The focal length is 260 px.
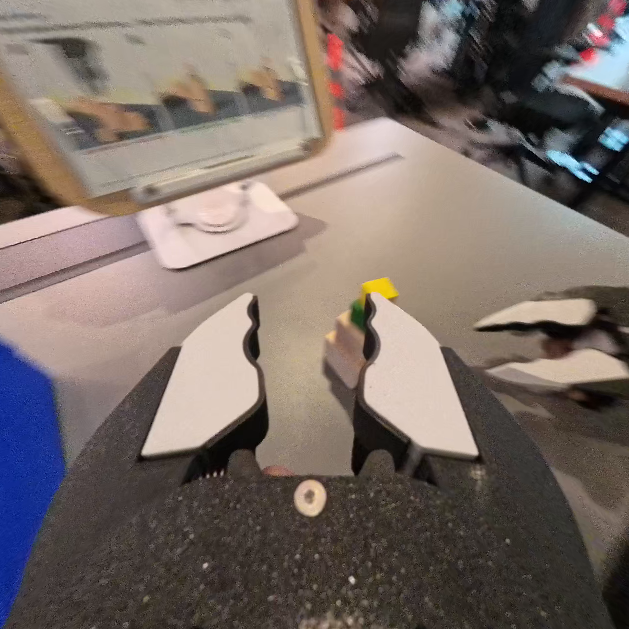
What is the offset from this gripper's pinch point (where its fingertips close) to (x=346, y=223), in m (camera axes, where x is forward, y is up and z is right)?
(0.314, 0.147, 0.057)

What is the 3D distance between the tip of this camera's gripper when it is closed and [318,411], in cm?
17.5

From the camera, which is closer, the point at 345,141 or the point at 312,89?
the point at 312,89

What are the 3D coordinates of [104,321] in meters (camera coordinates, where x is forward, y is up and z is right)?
(0.325, -0.009, -0.258)

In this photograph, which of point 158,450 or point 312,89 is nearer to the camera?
point 158,450

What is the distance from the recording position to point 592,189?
1336 millimetres

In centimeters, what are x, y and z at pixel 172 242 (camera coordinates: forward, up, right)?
(40.4, 11.1, -21.8)

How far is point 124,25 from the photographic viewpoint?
229 millimetres

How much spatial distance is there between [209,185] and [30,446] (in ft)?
0.937

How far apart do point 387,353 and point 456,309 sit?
12.80 inches

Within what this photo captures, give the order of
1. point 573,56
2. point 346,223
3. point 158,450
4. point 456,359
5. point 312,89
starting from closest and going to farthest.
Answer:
point 158,450, point 456,359, point 312,89, point 346,223, point 573,56

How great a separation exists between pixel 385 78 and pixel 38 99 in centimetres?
331.3

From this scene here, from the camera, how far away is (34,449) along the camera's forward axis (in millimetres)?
211

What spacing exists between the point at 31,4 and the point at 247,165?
184 mm

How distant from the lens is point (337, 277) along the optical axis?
0.386 meters

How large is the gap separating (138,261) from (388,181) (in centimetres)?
47.8

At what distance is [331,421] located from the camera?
10.74 inches

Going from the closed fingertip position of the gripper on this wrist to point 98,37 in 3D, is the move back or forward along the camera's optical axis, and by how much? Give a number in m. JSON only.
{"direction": "forward", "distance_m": 0.081}

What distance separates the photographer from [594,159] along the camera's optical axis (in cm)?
203.9

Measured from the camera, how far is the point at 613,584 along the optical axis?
0.692 feet

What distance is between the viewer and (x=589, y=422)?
284mm

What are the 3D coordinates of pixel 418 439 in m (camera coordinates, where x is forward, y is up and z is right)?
(0.063, -0.030, 0.025)

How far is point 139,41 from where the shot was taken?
0.778ft

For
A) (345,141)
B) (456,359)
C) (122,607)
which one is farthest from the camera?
(345,141)

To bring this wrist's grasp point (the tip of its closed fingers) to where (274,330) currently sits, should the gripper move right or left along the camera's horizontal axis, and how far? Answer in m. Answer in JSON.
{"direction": "left", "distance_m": 0.050}

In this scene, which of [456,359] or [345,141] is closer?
[456,359]

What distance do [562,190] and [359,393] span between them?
105.15 inches
